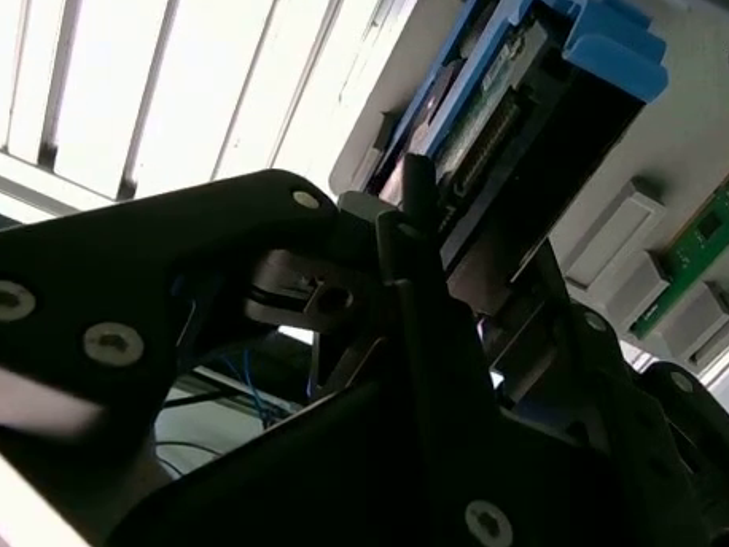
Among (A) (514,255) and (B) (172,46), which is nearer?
(A) (514,255)

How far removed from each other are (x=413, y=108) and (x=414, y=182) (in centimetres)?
11.6

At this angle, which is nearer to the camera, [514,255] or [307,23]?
[514,255]

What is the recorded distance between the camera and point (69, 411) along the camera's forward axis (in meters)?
0.068

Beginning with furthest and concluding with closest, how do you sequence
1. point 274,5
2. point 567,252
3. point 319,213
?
point 567,252, point 274,5, point 319,213

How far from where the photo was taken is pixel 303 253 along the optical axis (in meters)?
0.108

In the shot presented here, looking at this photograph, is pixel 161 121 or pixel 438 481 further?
pixel 161 121

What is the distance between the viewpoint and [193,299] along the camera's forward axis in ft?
0.318

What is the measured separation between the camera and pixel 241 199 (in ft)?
0.345

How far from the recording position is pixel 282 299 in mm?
113

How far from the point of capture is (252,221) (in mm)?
101

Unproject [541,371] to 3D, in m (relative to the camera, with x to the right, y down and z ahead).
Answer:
(0.034, 0.019, 0.119)

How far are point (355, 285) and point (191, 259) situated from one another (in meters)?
0.033

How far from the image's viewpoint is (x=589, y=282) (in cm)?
29.3

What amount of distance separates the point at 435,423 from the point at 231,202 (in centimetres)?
5.1

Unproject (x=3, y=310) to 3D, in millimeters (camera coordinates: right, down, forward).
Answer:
(-39, 4, 72)

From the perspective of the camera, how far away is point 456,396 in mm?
80

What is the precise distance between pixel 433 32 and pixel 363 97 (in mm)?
43

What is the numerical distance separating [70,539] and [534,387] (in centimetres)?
8.2

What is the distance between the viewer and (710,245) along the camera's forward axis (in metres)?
0.261

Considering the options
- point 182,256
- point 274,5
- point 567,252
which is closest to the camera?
point 182,256

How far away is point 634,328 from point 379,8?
7.22 inches

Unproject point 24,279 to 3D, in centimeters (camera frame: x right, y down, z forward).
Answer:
(-4.0, 0.1, 7.7)
